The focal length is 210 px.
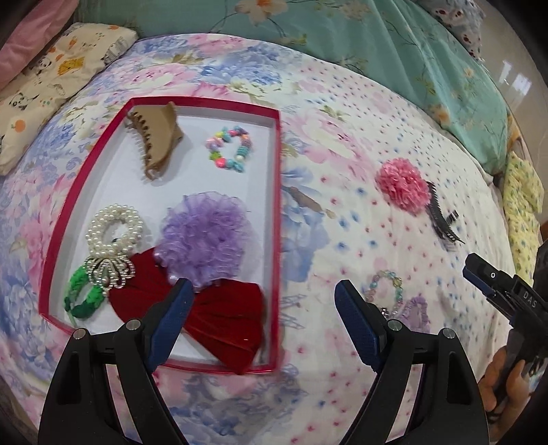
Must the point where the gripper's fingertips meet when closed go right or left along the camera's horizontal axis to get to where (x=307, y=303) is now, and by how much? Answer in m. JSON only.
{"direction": "right", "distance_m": 0.040}

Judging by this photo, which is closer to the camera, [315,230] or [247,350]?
[247,350]

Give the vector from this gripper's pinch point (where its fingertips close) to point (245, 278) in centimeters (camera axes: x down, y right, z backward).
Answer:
(1.2, -1.6, -5.0)

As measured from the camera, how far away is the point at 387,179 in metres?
0.27

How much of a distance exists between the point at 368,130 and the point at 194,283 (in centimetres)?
40.2

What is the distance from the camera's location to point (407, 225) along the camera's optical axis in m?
0.25

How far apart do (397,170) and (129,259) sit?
13.93 inches

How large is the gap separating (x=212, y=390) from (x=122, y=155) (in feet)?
0.87

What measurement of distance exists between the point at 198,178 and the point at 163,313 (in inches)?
6.42

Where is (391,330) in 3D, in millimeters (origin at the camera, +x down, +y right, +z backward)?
(42, 51, -66)

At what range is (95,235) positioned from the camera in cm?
14.1

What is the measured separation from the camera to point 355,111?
1.203ft

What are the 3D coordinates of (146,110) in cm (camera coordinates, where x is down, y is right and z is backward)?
(-14.4, -14.8, -20.8)

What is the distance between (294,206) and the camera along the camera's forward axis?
0.749ft

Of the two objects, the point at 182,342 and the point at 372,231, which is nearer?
the point at 182,342

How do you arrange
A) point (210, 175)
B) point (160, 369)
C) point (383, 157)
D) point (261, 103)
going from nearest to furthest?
point (160, 369) < point (210, 175) < point (261, 103) < point (383, 157)

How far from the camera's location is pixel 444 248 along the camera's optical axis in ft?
0.79

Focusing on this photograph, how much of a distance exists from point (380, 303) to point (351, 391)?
0.346 feet

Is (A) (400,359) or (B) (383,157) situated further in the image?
(B) (383,157)

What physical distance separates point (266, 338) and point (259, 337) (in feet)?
0.04

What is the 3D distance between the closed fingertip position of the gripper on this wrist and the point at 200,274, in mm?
48

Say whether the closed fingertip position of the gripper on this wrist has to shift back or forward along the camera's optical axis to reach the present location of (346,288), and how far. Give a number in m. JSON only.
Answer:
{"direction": "back", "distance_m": 0.032}

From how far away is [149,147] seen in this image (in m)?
0.19

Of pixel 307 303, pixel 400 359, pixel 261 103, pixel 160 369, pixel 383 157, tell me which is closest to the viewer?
pixel 400 359

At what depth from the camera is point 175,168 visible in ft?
0.70

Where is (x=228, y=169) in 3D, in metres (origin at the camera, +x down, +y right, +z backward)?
(-0.061, -0.039, -0.226)

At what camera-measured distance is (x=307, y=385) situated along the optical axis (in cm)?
14.8
